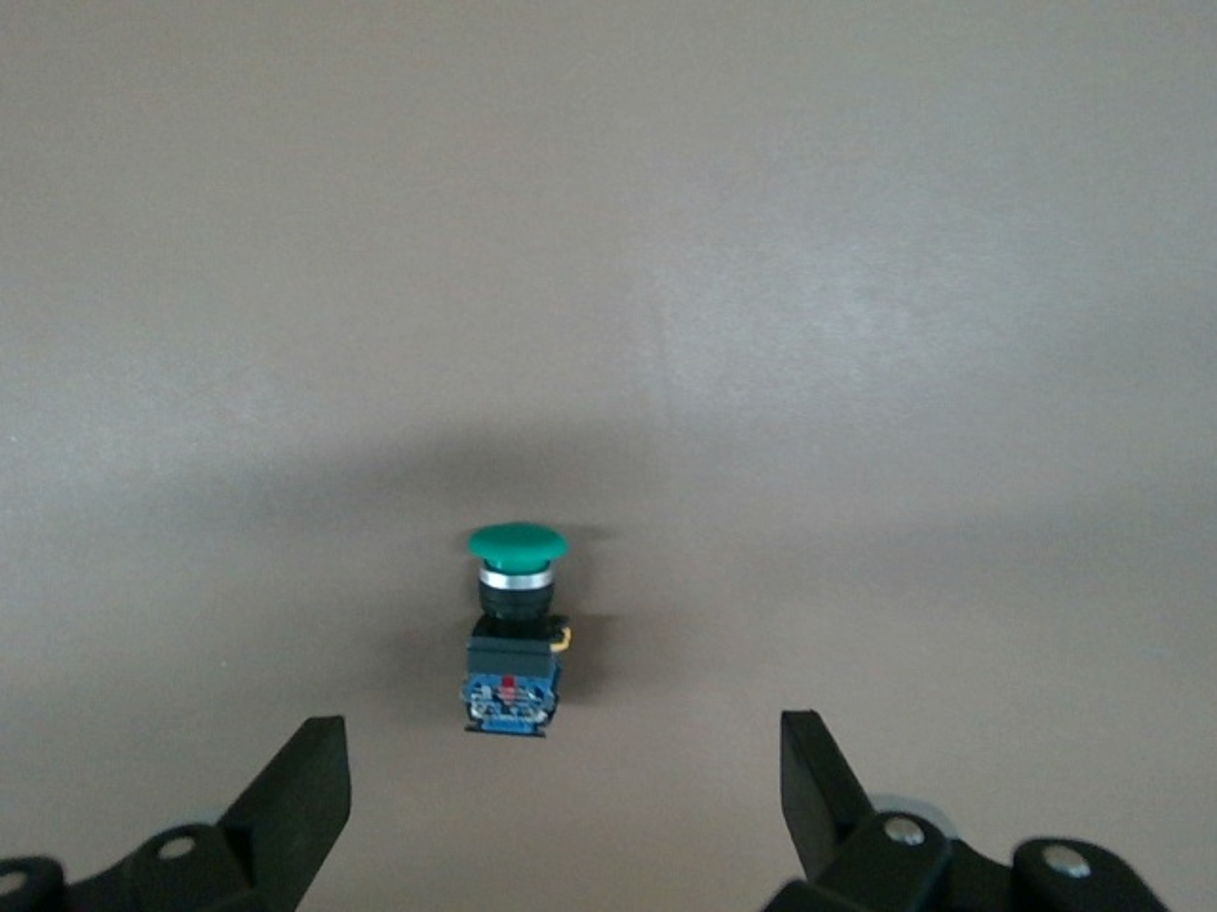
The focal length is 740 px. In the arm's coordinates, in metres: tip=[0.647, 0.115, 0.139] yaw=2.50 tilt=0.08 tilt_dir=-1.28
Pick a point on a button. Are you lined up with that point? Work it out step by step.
Button: at (514, 637)
Spot straight below the gripper: (604, 578)
Gap right in the image ≈ -0.033 m
Gap up in the image ≈ -0.017 m
Image right, in the arm's axes = (cos(yaw), sin(yaw)) = (cos(2.50), sin(2.50)) = (-0.801, 0.598)
Image up, in the arm's axes = (-sin(yaw), cos(yaw)) = (-0.598, -0.801)
Move = gap right × image right + gap up × image up = -0.033 × (-0.801, 0.598) + (-0.017) × (-0.598, -0.801) = (0.037, -0.006) m
Target = tip + move = (0.647, 0.115) + (0.037, -0.006) = (0.684, 0.109) m
Distance to move = √(0.037² + (-0.006)²) = 0.037 m
Lined up (within 0.02 m)? 0.037 ≥ 0.02, so no
